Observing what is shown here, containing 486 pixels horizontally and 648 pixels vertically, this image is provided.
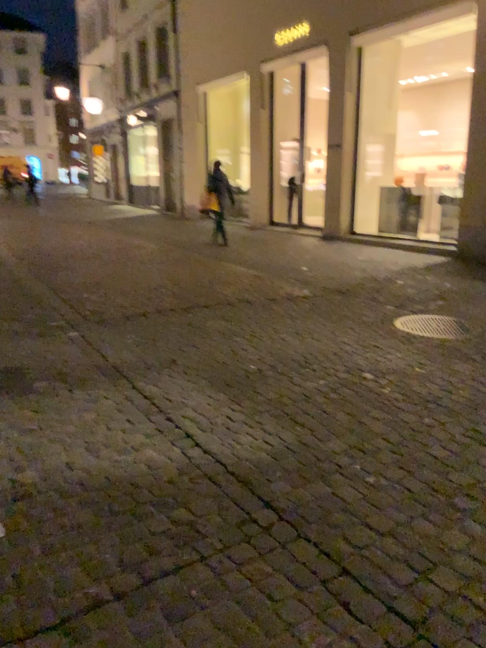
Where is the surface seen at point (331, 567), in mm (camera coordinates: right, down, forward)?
(299, 835, 1802)

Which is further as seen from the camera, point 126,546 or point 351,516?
point 351,516

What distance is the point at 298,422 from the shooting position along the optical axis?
2.83 metres

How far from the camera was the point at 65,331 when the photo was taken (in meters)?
4.40

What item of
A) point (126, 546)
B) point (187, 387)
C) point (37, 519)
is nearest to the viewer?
point (126, 546)

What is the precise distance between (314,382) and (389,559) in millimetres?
1581

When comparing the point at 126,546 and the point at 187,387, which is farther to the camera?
the point at 187,387

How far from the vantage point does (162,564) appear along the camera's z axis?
180cm

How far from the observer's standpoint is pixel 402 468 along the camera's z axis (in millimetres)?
2375

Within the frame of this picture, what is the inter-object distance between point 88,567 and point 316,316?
3.43 m

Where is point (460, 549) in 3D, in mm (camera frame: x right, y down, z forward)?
(759, 807, 1873)

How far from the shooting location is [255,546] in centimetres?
190

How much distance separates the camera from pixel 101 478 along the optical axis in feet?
7.58

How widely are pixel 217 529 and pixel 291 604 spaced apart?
1.44 ft

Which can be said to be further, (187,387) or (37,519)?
(187,387)

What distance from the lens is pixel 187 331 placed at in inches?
174

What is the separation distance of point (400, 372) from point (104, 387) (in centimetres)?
189

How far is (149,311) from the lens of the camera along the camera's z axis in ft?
16.3

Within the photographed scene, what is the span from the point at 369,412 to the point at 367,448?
1.30ft

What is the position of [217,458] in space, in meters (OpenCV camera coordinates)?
(-0.11, 0.66, 2.51)

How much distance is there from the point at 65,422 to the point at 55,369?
847mm

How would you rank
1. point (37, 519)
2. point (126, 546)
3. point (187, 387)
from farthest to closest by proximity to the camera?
point (187, 387), point (37, 519), point (126, 546)

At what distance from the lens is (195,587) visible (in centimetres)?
170
